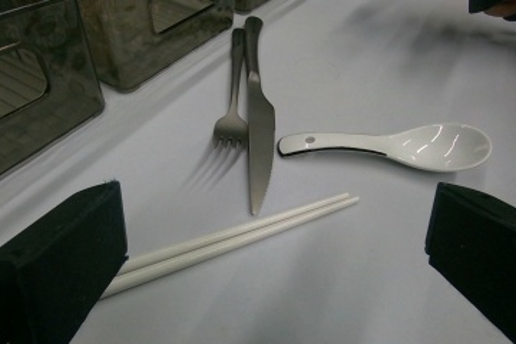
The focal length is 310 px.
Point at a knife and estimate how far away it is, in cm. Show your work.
Pixel: (260, 122)
Edges: (248, 115), (274, 114)
Span in the image = √((274 - 248)² + (115 - 114)²) = 26 px
True span ≈ 1.9 cm
Distance from the camera = focal length · true span / span in the image = 310 · 1.9 / 26 = 22.7 cm
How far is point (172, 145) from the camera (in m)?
0.201
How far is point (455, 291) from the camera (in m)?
0.155
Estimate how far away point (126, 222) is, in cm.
16.1
